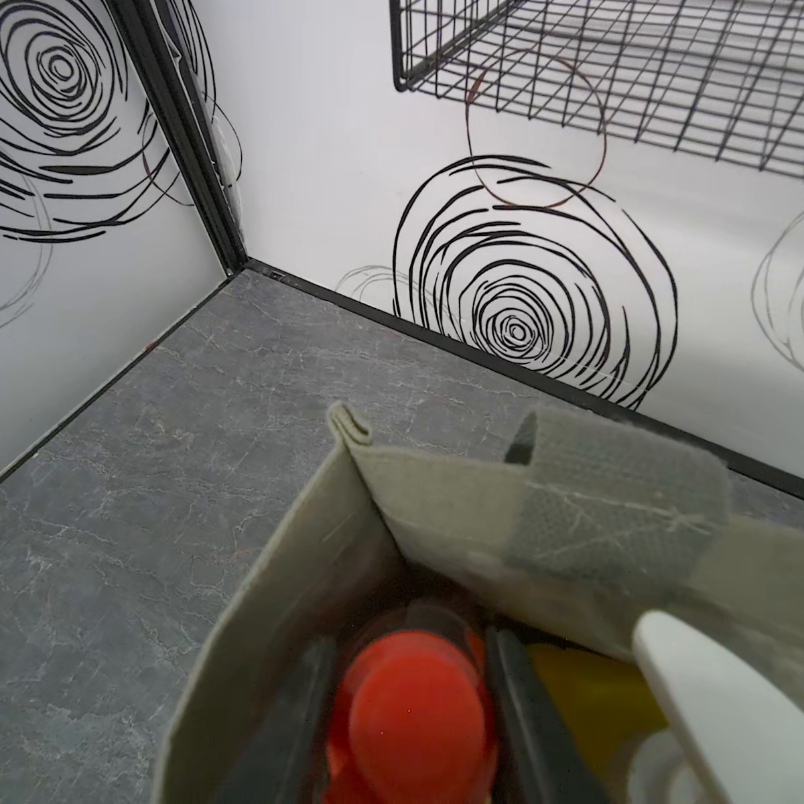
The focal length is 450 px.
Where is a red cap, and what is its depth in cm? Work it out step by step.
Pixel: (418, 724)
Edges: (348, 726), (484, 711)
Apparent size = √((484 - 348)² + (726 - 711)²) = 137 px
Real size ≈ 2.2 cm
Depth = focal length · real size / apparent size = 450 · 2.2 / 137 = 7.2 cm
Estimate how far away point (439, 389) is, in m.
0.487
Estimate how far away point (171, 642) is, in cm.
35.8
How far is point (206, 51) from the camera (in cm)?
49.3
